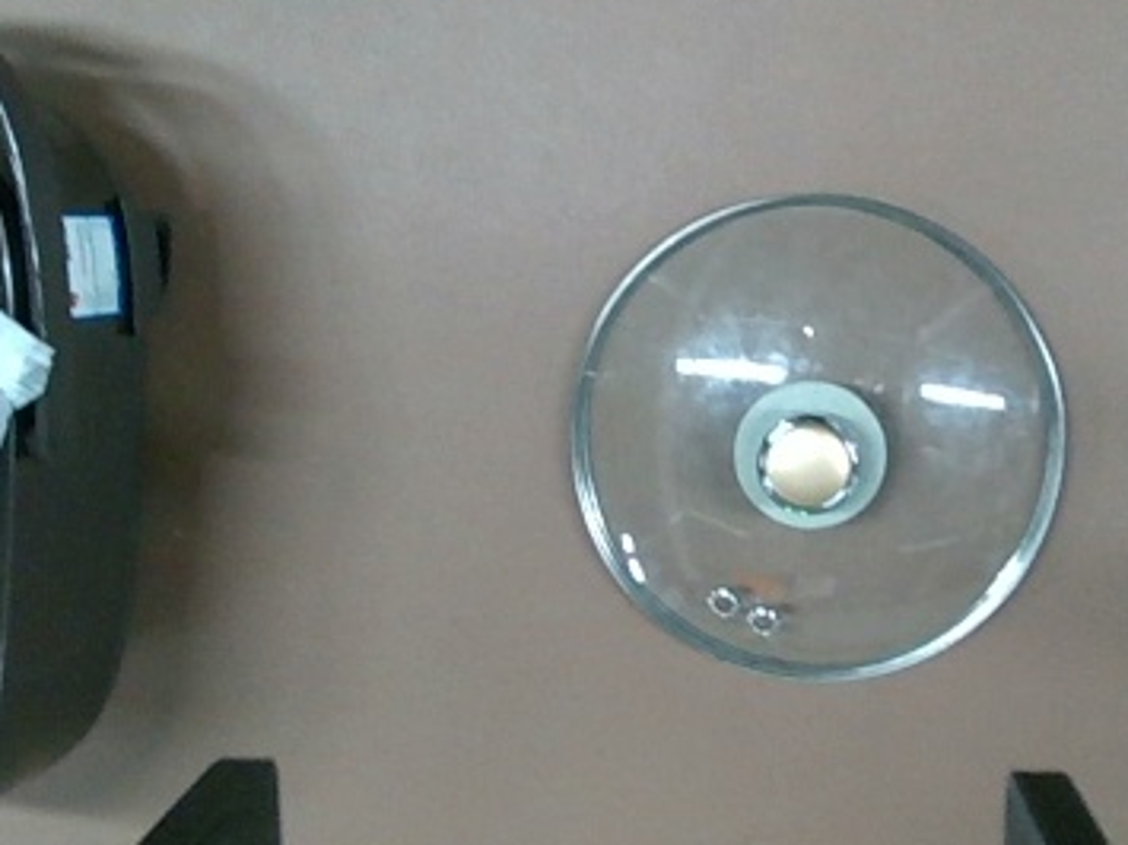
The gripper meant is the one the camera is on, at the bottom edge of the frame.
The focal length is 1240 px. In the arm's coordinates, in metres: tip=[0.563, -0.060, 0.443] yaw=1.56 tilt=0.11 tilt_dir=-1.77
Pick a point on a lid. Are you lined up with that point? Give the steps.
Lid: pixel (821, 405)
Going straight down, the gripper lands at: (792, 452)
Offset right in the picture ≈ 0.012 m
Offset up in the picture ≈ 0.019 m
Picture right, in the arm's axes = (cos(yaw), sin(yaw)) = (cos(1.56), sin(1.56)) = (0.011, 1.000)
Picture up, in the arm's axes = (-sin(yaw), cos(yaw)) = (-1.000, 0.011)
Move = offset right × picture right + offset up × picture up = 0.012 × (0.011, 1.000) + 0.019 × (-1.000, 0.011) = (-0.019, 0.012) m
Goal = tip + move = (0.563, -0.060) + (-0.019, 0.012) = (0.544, -0.048) m
Length of the move = √((-0.019)² + 0.012²) = 0.022 m
Lined up (within 0.02 m)? 0.022 ≥ 0.02, so no
